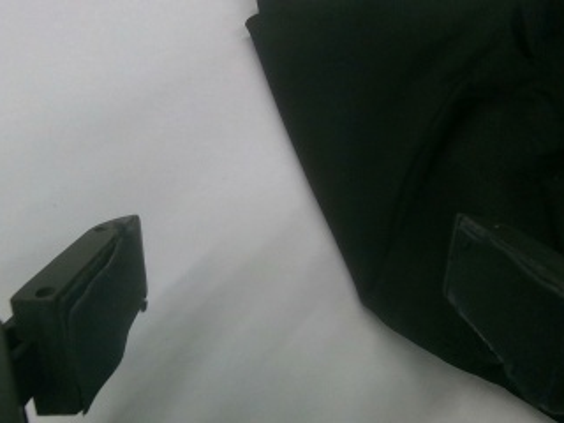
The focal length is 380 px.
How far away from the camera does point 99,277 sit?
7.2 cm

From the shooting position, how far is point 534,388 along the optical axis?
0.235 ft

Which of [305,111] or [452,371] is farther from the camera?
[305,111]

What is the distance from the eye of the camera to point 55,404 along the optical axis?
0.07 meters

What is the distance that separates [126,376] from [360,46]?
18.5cm

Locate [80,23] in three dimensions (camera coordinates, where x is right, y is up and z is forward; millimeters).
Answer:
(-97, 90, 176)

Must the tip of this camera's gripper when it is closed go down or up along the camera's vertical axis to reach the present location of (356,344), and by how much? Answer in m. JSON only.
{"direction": "down", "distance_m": 0.039}

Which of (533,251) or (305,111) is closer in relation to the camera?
(533,251)

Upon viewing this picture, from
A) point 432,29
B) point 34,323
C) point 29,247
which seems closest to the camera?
point 34,323

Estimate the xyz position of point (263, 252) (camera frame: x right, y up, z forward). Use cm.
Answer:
(-0.7, -1.5, 14.0)

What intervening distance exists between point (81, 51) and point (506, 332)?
0.19 meters

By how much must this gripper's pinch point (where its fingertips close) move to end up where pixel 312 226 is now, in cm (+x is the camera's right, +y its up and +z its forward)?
(0.9, 0.1, 3.8)

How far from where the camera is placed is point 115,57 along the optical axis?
0.559 ft

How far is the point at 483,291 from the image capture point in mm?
84

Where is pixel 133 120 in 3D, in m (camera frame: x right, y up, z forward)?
(-0.063, 0.038, 0.156)

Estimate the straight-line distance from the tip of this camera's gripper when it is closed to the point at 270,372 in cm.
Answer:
4.6

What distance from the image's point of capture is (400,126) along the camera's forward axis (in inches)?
7.49

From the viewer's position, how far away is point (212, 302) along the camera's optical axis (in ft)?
0.42

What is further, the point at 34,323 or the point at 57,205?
the point at 57,205

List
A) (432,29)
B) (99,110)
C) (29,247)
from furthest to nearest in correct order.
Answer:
(432,29) → (99,110) → (29,247)

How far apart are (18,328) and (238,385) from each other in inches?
2.89

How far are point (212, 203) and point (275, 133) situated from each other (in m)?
0.04

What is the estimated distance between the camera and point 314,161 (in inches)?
6.49

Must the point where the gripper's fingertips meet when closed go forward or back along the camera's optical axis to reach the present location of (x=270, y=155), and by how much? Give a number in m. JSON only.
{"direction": "forward", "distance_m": 0.048}

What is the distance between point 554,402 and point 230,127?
137mm

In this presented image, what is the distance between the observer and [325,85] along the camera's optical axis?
185mm

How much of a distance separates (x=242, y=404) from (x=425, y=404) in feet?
0.20
